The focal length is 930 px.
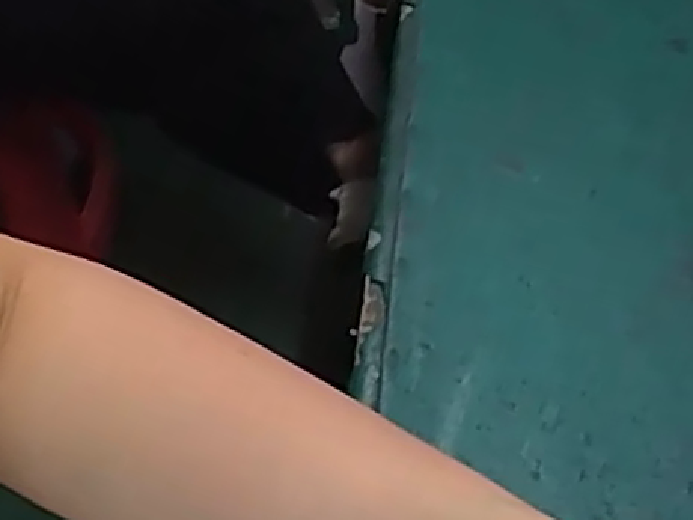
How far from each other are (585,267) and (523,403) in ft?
0.363

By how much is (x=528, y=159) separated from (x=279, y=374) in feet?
1.038

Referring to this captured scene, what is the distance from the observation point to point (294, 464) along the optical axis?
303 millimetres

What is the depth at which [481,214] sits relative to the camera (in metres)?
0.553

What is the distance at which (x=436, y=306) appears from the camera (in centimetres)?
50.0

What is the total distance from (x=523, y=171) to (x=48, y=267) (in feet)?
1.085

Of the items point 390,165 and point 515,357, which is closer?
point 515,357

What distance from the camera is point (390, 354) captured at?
0.477 metres

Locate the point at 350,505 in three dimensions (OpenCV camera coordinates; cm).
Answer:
(0.1, 7.8, 29.5)

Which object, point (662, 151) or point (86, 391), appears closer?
point (86, 391)

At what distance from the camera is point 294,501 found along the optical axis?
300 millimetres

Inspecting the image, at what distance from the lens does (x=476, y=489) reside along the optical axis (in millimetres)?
296

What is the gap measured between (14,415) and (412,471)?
13.6 cm

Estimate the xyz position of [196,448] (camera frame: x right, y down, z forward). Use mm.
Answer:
(-49, 62, 310)

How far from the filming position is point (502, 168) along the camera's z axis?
58.3 centimetres

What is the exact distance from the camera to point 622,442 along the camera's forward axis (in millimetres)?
445

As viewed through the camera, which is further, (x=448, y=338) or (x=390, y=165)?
(x=390, y=165)

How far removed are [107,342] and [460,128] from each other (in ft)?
1.135

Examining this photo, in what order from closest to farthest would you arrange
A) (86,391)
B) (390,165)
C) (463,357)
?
(86,391), (463,357), (390,165)

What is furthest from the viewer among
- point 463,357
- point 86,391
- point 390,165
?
point 390,165

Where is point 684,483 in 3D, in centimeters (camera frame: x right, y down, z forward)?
(15.8, 10.4, 43.0)

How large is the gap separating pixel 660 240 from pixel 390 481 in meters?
0.311

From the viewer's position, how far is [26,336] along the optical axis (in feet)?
1.049
